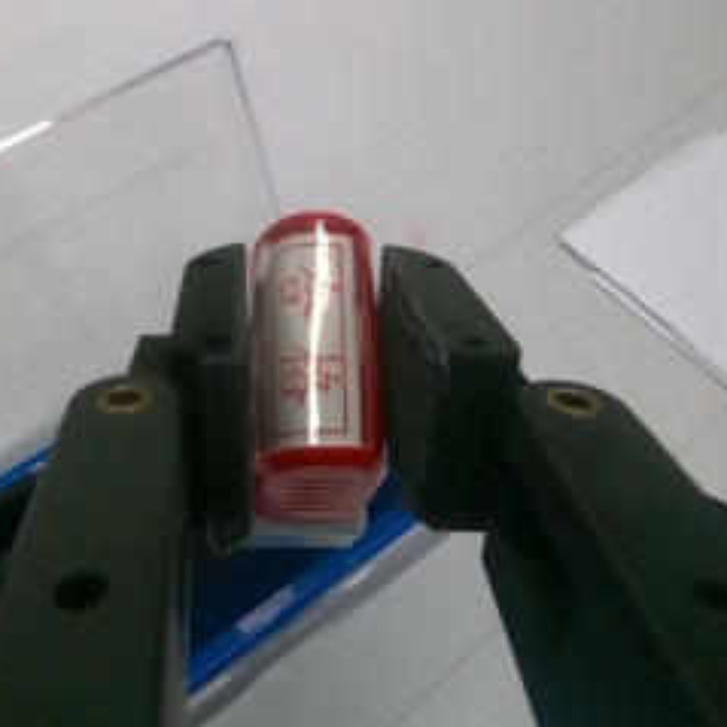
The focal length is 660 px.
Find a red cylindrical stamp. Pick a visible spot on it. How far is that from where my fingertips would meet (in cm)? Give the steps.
Where the fingertips would meet: at (297, 336), depth ~ 10.8 cm
Red cylindrical stamp: at (317, 418), depth ~ 10.0 cm
Ahead = object depth - fingertip depth = 10.0 - 10.8 = -0.8 cm
Right of the fingertips ~ 0.3 cm
Down from the fingertips ~ 1.3 cm
Distance = sqrt(ahead**2 + right**2 + down**2) = sqrt((-0.8)**2 + 0.3**2 + 1.3**2) = 1.6 cm
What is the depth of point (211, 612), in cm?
17.5
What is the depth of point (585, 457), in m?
0.069
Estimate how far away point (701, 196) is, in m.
0.252
